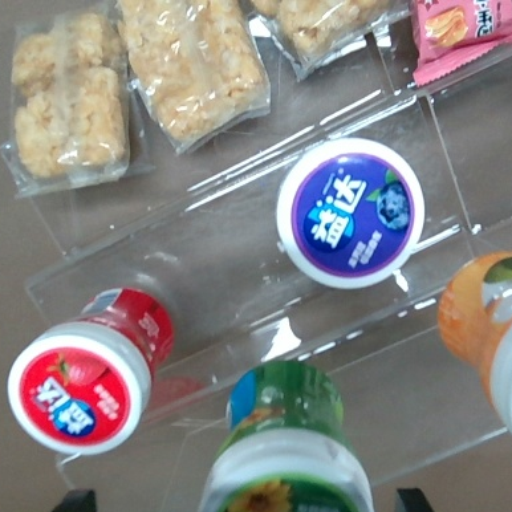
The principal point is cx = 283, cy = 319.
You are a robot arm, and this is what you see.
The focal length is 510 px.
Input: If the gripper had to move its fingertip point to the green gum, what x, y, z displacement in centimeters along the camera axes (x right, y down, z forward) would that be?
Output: (1.1, 0.3, -0.3)
